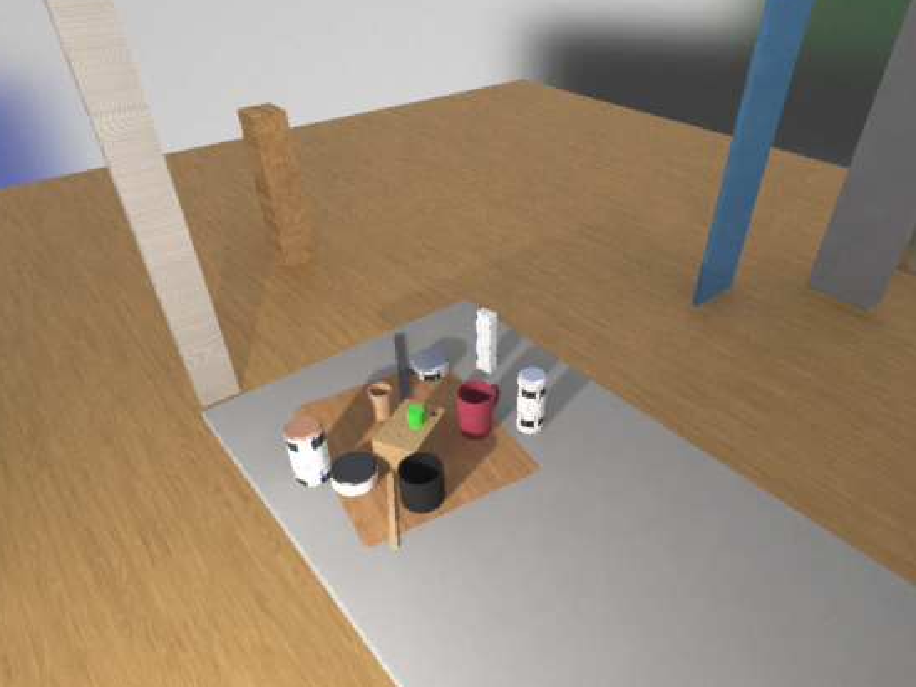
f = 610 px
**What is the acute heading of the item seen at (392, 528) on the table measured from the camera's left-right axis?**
Roughly 83 degrees.

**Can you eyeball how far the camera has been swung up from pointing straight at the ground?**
Roughly 55 degrees.

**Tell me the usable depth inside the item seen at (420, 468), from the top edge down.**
Roughly 2.6 in.

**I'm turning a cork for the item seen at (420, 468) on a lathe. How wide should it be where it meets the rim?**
Roughly 2.9 in.

